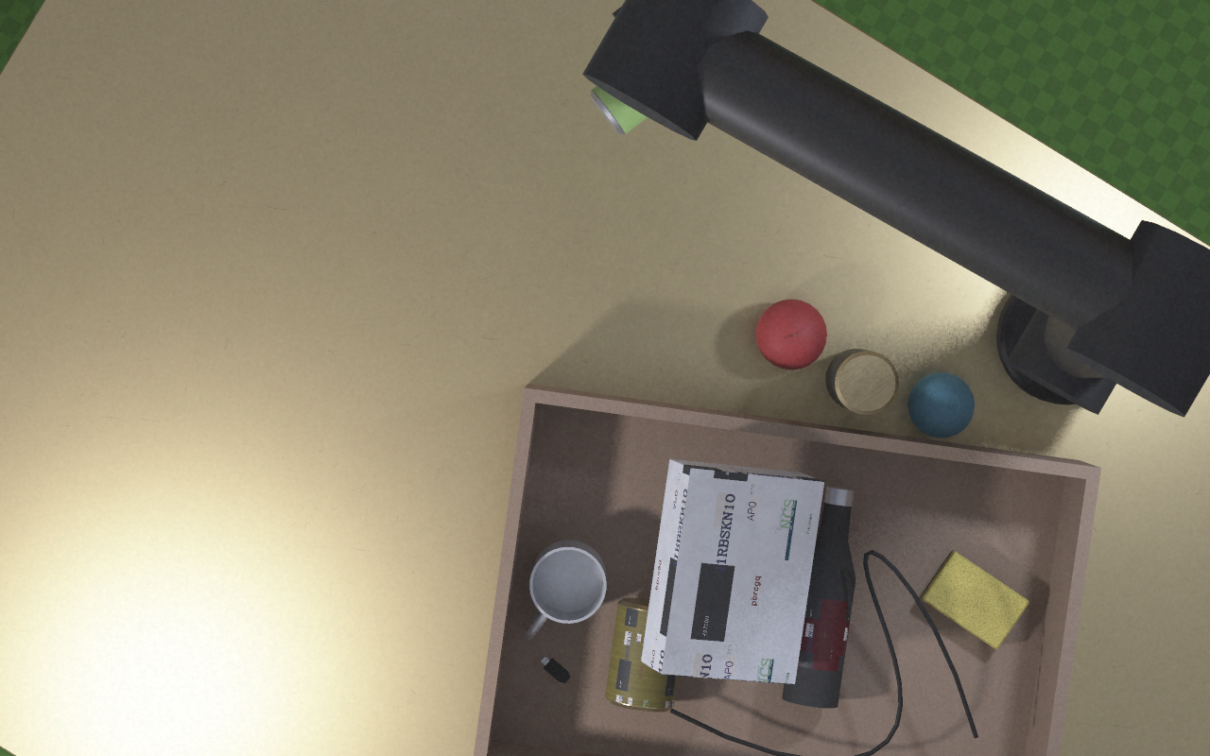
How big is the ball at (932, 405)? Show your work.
Actual span: about 6.9 cm
Edges: (907, 405), (974, 405)
Apparent span = 974 - 907 = 67 px
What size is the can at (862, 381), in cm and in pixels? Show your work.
Actual span: about 7.4 cm
Edges: (830, 365), (894, 397)
Apparent span = sqrt((894 - 830)^2 + (397 - 365)^2) = 72 px
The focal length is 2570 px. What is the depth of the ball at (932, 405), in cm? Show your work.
Depth = focal length * actual span / apparent span = 2570 * 6.9 / 67 = 264.7 cm
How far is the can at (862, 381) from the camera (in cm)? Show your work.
Depth = focal length * actual span / apparent span = 2570 * 7.4 / 72 = 264.1 cm
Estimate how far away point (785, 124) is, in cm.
208.1
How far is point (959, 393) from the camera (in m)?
2.696
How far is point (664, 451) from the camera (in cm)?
276.0
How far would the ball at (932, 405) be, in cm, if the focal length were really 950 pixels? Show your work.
Depth = focal length * actual span / apparent span = 950 * 6.9 / 67 = 97.8 cm
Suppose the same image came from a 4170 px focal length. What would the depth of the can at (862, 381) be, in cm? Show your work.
Depth = focal length * actual span / apparent span = 4170 * 7.4 / 72 = 428.6 cm
